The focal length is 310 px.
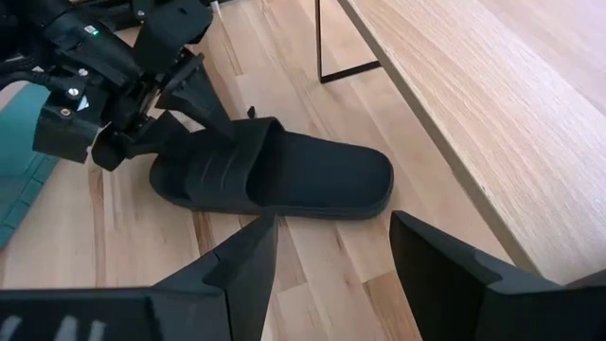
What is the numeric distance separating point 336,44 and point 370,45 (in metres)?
0.22

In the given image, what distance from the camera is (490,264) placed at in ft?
0.22

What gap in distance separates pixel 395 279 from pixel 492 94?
0.17 m

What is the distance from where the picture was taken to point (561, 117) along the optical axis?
17.0 cm

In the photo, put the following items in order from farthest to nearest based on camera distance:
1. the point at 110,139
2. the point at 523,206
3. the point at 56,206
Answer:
the point at 56,206 > the point at 110,139 > the point at 523,206

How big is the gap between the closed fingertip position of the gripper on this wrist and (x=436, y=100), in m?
0.12

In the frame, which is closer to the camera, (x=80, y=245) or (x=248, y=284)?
(x=248, y=284)

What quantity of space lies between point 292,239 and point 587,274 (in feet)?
0.71

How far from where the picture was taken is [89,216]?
31.8 cm

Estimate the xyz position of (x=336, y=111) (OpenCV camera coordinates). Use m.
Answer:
(0.033, -0.071, 0.370)

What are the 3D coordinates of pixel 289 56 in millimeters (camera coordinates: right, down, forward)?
(-27, -156, 421)

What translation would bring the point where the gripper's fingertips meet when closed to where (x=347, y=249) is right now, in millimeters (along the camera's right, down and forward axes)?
(25, 57, 180)

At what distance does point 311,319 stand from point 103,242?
8.61 inches

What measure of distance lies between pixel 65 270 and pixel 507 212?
36.8cm

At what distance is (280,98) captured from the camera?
0.38m

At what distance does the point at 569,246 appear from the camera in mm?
137

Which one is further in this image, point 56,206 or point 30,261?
point 56,206

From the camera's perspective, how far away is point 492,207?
0.15m

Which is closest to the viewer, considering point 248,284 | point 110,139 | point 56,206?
point 248,284

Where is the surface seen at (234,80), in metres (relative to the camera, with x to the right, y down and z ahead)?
(-0.099, -0.119, 0.404)

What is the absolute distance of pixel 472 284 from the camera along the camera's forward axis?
6.2cm

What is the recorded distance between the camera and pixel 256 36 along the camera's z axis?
445 millimetres

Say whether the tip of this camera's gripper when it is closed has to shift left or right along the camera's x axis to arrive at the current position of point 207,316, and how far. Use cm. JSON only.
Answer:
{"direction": "left", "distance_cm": 2.7}

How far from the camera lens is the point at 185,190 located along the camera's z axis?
0.29m

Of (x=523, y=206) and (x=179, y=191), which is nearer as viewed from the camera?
(x=523, y=206)

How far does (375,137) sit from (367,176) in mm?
69

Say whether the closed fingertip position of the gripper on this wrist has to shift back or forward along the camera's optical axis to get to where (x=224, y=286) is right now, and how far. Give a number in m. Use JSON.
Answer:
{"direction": "back", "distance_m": 0.051}
